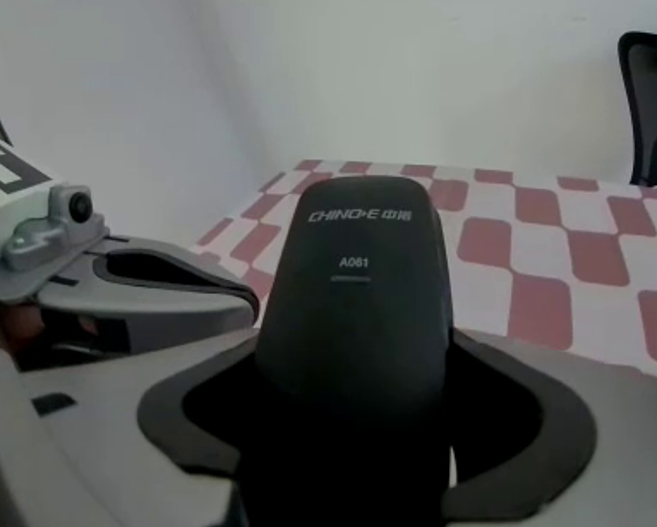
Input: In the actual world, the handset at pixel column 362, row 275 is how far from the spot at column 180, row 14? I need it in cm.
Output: about 163.5 cm
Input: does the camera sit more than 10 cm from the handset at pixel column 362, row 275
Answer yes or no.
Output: no
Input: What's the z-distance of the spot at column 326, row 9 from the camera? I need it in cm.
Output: about 66.2 cm
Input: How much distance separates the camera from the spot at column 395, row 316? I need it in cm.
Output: about 7.9 cm
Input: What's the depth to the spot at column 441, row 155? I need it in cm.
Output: about 91.2 cm
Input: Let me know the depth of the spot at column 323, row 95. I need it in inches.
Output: about 37.8 in
